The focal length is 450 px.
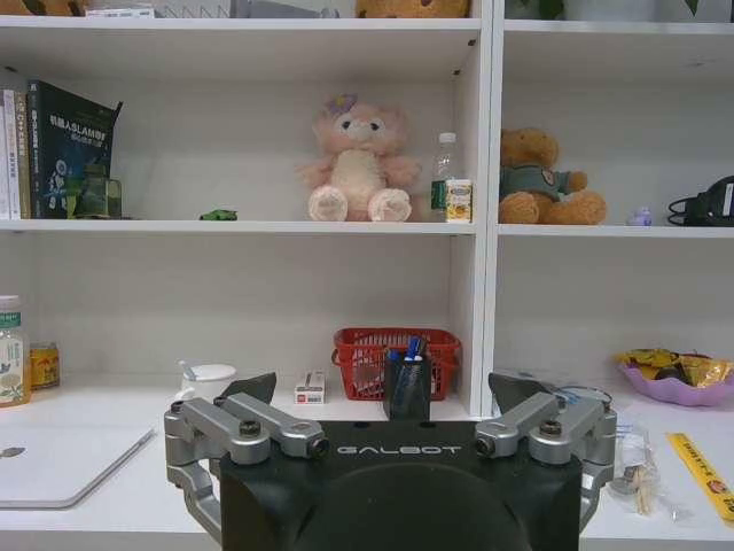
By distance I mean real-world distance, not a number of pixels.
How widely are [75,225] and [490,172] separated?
2.384ft

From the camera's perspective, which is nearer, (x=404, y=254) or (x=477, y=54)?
(x=477, y=54)

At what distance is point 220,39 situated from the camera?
797mm

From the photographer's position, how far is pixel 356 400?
0.886 meters

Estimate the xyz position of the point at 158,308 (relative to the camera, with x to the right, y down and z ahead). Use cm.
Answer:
(-46.9, 6.8, 104.0)

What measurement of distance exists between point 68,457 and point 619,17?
1.112 metres

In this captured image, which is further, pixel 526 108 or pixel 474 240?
pixel 526 108

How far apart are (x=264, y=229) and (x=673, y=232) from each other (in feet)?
2.356

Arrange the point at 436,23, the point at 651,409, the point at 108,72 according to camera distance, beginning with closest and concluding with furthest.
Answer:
the point at 436,23, the point at 651,409, the point at 108,72

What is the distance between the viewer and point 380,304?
1.037m

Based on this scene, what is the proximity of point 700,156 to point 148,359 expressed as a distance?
4.422 ft

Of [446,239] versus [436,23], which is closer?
[436,23]

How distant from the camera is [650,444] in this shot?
27.62 inches

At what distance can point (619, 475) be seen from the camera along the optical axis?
1.851 ft

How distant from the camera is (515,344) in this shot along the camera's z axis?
103.9 centimetres

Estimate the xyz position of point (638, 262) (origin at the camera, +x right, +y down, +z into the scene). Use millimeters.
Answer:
(633, -38, 1020)

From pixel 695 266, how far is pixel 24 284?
4.998 ft

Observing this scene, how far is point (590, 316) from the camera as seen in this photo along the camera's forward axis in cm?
103.1

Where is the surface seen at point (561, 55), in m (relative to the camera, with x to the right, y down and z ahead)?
(0.378, -0.422, 0.842)

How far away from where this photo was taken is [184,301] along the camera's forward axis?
3.406 ft

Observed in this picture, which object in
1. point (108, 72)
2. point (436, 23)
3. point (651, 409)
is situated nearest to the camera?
point (436, 23)

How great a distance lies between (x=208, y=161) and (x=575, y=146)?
826mm

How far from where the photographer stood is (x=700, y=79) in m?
0.956
